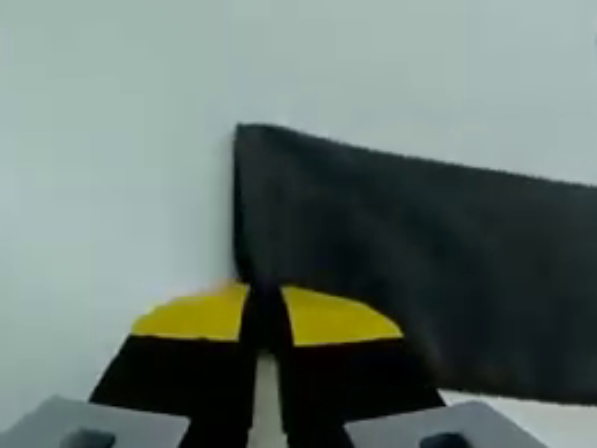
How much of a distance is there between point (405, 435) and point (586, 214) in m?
0.191

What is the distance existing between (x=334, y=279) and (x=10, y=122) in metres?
0.130

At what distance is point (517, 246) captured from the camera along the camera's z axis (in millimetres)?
187

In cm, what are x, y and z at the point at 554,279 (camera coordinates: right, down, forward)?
(10.4, 2.9, 18.1)

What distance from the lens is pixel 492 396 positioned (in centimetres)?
14.6

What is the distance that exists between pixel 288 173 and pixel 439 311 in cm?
7.3

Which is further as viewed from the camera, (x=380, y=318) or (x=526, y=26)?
(x=526, y=26)

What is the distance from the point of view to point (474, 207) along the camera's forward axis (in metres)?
0.192

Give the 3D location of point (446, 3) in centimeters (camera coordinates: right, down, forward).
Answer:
(11.1, -15.3, 31.5)

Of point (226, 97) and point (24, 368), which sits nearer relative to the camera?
point (24, 368)

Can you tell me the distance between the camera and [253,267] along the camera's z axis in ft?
0.490

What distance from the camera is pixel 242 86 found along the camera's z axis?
0.206 meters

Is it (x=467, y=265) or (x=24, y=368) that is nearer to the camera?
(x=24, y=368)

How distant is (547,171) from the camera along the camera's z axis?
0.741 feet

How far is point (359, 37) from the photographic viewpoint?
0.254 meters

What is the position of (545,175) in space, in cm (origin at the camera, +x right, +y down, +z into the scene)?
(12.4, -1.7, 22.4)

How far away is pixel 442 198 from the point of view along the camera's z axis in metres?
0.190

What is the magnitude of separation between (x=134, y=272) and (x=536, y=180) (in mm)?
180

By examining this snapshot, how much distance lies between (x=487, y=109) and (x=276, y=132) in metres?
0.128

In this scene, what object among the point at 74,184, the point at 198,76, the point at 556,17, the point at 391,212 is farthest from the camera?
the point at 556,17

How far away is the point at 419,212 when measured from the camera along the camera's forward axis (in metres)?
0.183

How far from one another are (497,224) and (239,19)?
0.534 feet

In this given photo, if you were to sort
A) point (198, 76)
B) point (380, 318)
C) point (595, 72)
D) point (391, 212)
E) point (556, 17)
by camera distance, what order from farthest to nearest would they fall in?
point (556, 17) > point (595, 72) > point (198, 76) > point (391, 212) > point (380, 318)
